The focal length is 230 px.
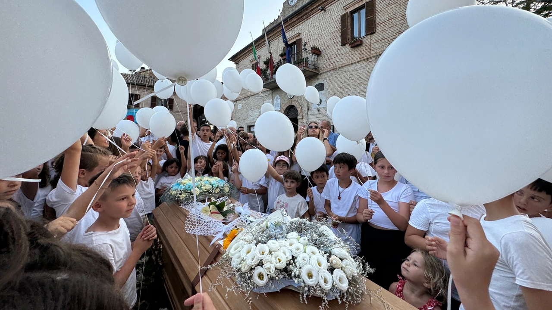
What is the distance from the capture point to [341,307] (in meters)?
1.19

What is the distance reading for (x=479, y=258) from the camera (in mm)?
679

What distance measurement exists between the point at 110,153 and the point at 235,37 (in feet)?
5.53

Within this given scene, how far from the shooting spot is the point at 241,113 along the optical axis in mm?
16266

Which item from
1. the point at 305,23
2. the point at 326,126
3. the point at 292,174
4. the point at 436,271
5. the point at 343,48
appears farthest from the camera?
the point at 305,23

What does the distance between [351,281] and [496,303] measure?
2.20ft

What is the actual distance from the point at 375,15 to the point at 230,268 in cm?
1076

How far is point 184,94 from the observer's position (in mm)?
4340

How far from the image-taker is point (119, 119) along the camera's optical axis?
96.2 inches

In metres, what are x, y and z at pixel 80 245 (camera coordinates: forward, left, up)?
(0.91, 0.77, -0.35)

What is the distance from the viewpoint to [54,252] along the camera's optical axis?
73 centimetres

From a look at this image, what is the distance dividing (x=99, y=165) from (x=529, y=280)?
112 inches

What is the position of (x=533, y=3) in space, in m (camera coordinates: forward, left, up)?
(4.90, -5.40, 3.19)

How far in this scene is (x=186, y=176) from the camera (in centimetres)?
336

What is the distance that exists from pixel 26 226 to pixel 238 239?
1.08 m

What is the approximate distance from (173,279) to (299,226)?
138 cm

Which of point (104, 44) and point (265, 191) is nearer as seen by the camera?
point (104, 44)

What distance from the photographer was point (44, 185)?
6.84 ft

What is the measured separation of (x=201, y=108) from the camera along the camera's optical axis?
58.0 feet

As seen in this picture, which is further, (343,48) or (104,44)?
(343,48)

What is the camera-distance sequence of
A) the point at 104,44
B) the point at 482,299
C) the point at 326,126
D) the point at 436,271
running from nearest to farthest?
the point at 482,299
the point at 104,44
the point at 436,271
the point at 326,126

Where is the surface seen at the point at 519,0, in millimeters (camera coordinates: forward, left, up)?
(5027, -5249, 3343)

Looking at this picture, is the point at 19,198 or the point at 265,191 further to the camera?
the point at 265,191
